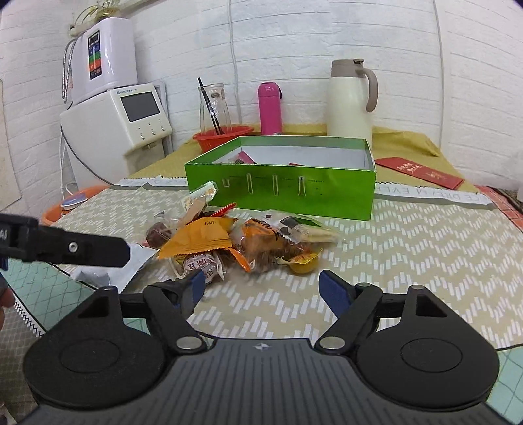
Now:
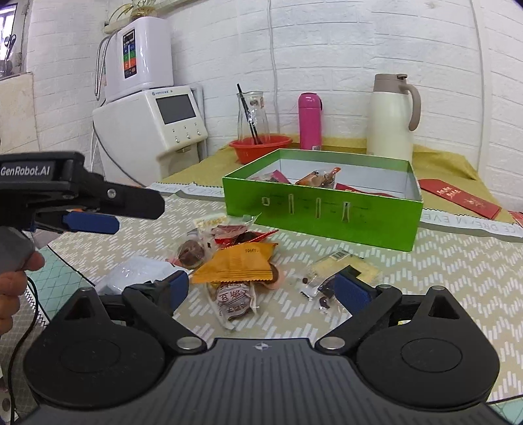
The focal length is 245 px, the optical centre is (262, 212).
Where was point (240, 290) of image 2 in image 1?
[206, 258]
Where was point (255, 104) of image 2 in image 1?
[216, 96]
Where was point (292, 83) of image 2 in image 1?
[251, 74]
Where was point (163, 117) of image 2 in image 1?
[128, 115]
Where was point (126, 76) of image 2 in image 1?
[91, 77]
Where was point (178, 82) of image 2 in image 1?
[142, 80]
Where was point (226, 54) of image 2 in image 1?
[188, 50]
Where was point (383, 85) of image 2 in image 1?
[340, 70]
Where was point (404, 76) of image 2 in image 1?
[361, 60]
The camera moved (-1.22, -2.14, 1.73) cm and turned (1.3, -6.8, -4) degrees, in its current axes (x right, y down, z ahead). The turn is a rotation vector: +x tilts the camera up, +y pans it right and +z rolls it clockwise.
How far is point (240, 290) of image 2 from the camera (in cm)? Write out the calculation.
Match in image 1: (206, 258)
Lens distortion: small
Without the rotation = (206, 258) rotated by (-1.3, 6.8, 4) degrees = (233, 260)
Shift in y = 260 − 290 = -30 px
Pixels from centre = 260 − 212 = 48 px
Depth = (focal length × move down − pixels from centre × move ahead) / shift = (245 × (-2.14) − 48 × 1.73) / (-30) = (-524.3 − 83.04) / (-30) = -607.34 / (-30) = 20.2 cm
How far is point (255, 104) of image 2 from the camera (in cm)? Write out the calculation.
Match in image 1: (216, 96)
Lens distortion: too large to triangulate
Estimated depth ≈ 62.3 cm
